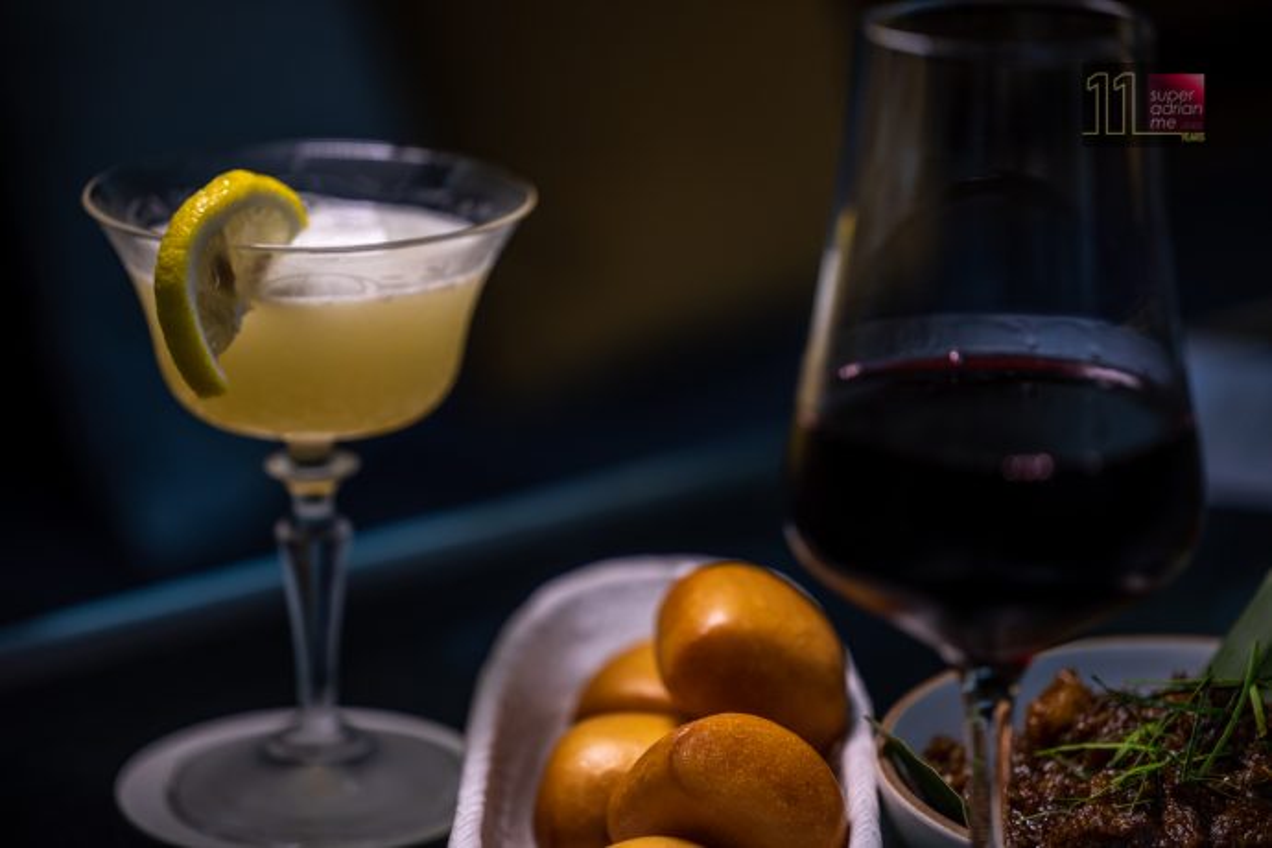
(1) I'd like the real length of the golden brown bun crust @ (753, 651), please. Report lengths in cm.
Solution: approx. 5 cm
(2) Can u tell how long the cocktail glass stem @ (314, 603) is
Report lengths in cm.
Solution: approx. 8 cm
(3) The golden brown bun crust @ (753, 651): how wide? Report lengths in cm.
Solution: approx. 3 cm
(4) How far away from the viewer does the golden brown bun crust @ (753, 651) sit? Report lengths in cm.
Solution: approx. 66 cm
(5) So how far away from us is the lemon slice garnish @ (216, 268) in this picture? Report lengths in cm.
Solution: approx. 69 cm
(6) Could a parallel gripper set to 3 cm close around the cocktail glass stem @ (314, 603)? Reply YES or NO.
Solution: YES
